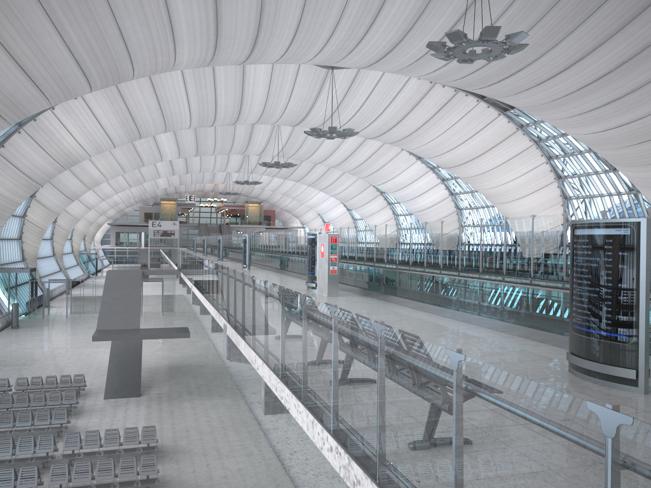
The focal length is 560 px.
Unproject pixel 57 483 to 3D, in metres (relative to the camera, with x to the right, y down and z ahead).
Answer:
(-6.66, 5.95, 14.02)

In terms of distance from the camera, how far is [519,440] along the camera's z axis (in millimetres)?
2275

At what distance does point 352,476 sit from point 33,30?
76.7ft

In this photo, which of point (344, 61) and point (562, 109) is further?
point (562, 109)

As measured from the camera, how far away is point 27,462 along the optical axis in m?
15.5

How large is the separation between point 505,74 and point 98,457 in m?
28.2

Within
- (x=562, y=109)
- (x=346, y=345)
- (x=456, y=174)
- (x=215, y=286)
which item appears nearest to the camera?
(x=346, y=345)

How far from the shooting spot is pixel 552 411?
6.85 feet

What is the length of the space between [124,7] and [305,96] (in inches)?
879

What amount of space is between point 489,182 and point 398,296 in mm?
41700

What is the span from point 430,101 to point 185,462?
118 feet

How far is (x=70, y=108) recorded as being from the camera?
124 ft

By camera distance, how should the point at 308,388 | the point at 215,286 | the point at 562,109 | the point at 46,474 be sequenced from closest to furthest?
the point at 308,388, the point at 215,286, the point at 46,474, the point at 562,109

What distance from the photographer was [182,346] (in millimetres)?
34696

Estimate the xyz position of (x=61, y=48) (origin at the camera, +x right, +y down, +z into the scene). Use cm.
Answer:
(-1086, -806, 2324)

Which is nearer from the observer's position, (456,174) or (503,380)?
(503,380)

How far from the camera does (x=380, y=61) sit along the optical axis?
1275 inches

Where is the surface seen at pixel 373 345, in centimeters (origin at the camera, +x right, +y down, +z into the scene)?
(32, 68, 377)

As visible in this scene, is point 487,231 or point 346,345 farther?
point 487,231

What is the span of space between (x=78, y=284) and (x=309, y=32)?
30.6 m

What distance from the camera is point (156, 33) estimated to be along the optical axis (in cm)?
2481

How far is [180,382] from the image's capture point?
25.9 meters

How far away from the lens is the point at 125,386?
24.1 meters
